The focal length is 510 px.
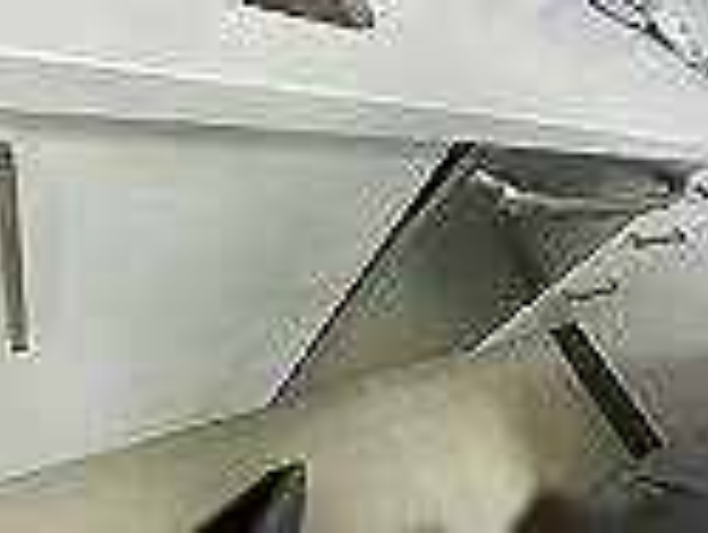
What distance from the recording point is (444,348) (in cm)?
130.5

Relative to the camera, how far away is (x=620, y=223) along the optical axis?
1012mm

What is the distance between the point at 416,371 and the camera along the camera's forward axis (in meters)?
1.42

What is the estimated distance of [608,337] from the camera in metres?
1.61

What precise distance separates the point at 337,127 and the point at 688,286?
136.5cm

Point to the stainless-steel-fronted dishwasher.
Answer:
(472, 269)

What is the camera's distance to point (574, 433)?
1535 mm

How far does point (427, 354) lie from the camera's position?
1279 millimetres

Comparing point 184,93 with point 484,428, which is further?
point 484,428

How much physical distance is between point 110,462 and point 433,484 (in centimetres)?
71.1

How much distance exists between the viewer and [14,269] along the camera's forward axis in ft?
1.53

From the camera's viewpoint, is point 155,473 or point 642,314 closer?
point 155,473

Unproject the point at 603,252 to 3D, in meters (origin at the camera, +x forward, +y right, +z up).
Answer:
(1.150, 0.572, 0.033)

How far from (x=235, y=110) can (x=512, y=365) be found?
4.664 ft

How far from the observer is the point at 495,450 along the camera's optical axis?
1371mm

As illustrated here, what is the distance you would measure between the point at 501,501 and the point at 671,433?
62.9cm

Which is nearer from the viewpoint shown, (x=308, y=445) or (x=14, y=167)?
(x=14, y=167)

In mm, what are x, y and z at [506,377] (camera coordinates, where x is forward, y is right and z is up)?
(1560, 471, -341)
